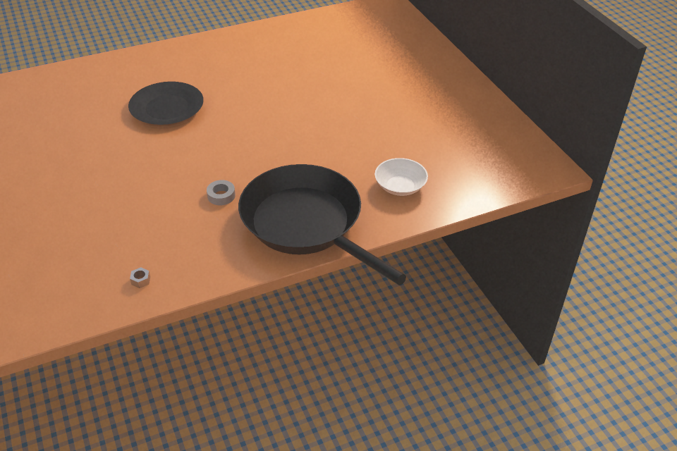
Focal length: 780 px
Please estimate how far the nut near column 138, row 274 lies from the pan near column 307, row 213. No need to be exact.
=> 0.4 m
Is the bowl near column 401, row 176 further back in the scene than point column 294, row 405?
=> no
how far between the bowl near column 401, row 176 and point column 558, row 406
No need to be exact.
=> 0.8 m
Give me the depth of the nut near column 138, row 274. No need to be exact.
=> 1.4 m
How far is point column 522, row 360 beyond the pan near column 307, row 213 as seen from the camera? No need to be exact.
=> 0.5 m
